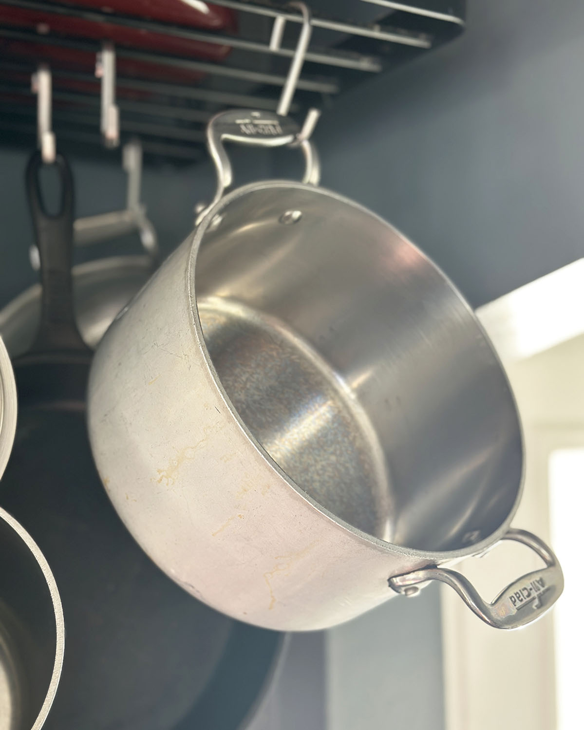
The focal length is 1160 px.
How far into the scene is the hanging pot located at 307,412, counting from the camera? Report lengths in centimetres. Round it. 78 centimetres
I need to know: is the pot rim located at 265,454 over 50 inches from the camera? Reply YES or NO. NO
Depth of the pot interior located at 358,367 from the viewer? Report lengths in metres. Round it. 0.80 metres
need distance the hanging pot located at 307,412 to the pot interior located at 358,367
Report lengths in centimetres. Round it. 5 centimetres
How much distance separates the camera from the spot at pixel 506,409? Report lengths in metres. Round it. 0.72 metres
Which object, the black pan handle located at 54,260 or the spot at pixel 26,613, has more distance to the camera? The black pan handle located at 54,260
